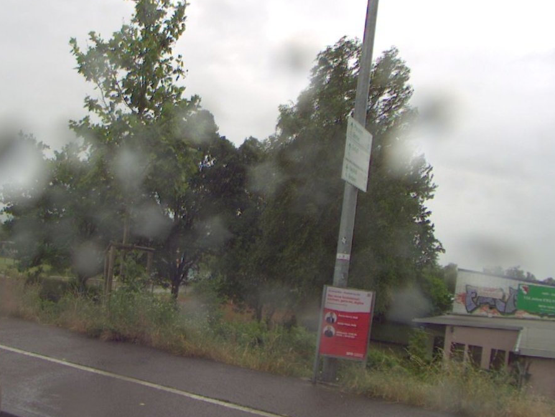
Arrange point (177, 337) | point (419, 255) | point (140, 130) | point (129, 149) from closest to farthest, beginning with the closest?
point (177, 337)
point (140, 130)
point (129, 149)
point (419, 255)

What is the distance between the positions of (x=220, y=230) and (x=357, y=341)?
31498mm

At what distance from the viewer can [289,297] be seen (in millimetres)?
34480

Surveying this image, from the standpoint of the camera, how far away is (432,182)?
186 feet

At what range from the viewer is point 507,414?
7.58 m

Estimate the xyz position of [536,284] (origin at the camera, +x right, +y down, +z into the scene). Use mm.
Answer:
(20159, 5966, 53476)

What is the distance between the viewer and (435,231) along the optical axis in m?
54.0

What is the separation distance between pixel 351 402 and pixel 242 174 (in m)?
33.0

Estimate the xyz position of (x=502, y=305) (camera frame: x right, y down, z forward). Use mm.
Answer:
(17981, 7722, 54063)

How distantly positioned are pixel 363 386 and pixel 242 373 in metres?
1.54

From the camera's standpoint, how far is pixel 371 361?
30.0ft

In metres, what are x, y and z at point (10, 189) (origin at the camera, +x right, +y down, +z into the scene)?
(-18.48, -1.44, 40.46)

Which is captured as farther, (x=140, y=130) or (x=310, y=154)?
(x=310, y=154)

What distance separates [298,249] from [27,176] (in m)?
20.5

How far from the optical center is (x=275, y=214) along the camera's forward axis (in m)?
33.4

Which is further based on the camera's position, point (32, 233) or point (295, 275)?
point (32, 233)

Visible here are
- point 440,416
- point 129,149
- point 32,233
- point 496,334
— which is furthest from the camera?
point 32,233

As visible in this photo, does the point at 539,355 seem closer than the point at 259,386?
No

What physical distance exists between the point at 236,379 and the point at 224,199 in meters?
32.6

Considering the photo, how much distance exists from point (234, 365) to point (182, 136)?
13.1ft

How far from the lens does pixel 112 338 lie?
9103mm

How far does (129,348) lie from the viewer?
8.74 m

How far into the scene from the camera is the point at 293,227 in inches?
1372
